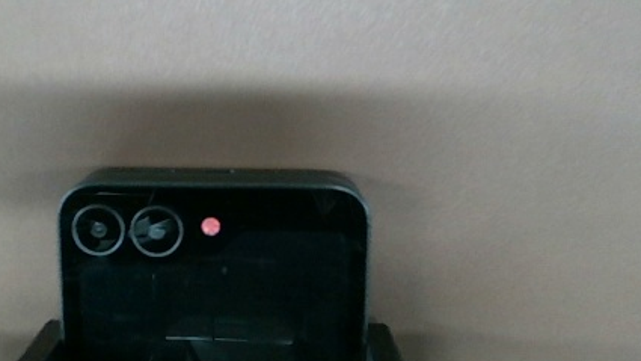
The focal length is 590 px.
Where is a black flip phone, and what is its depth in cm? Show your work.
Position in the image: (213, 284)
Endpoints: (64, 324), (365, 324)
Span in the image = 365 - 64 = 301 px
Real span ≈ 6.8 cm
Distance from the camera = focal length × real span / span in the image = 590 × 6.8 / 301 = 13.3 cm
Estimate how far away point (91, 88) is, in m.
0.142
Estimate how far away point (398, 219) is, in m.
0.147
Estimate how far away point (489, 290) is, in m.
0.149
